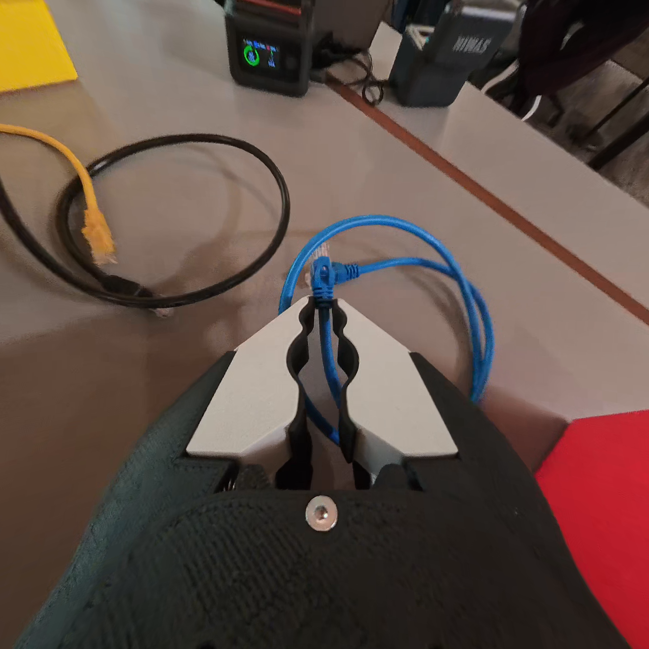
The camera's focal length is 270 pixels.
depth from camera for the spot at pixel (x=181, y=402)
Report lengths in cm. around 7.7 cm
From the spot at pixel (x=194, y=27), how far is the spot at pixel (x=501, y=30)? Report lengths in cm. around 30.4 cm
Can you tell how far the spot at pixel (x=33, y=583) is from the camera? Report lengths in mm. around 123 mm
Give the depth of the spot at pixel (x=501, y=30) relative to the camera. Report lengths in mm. around 247 mm
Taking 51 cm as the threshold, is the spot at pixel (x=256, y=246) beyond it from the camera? no
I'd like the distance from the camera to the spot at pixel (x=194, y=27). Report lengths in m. around 0.288 m
